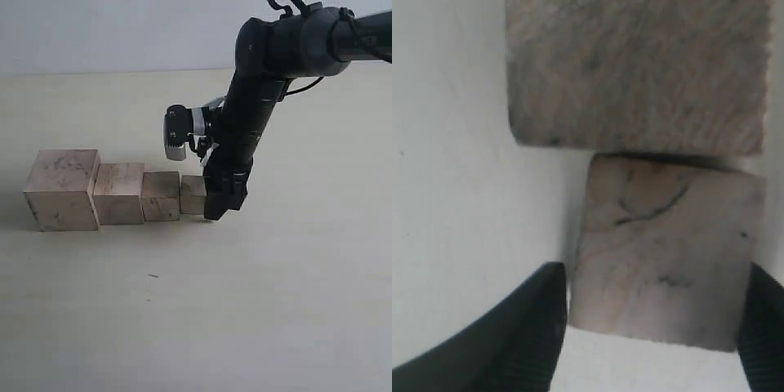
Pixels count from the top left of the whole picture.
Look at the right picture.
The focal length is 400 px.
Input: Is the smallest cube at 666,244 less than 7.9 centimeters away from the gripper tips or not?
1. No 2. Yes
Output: 2. Yes
